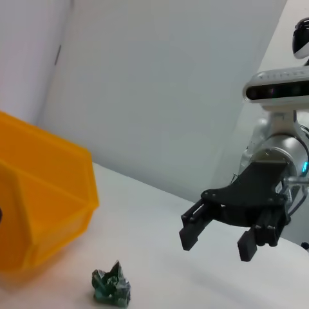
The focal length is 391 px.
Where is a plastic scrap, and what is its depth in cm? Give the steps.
Position in the image: (111, 288)
Opposite edges: (93, 295), (128, 281)
Apparent span = sqrt((128 - 93)**2 + (295 - 281)**2) = 38 px
Real span ~ 3.8 cm
Distance = focal length * real span / apparent span = 391 * 3.8 / 38 = 39.1 cm
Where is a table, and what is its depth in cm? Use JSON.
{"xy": [156, 244], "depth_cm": 58.0}
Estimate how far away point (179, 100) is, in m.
0.810
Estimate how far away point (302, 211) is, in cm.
205.8
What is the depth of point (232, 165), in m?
2.744
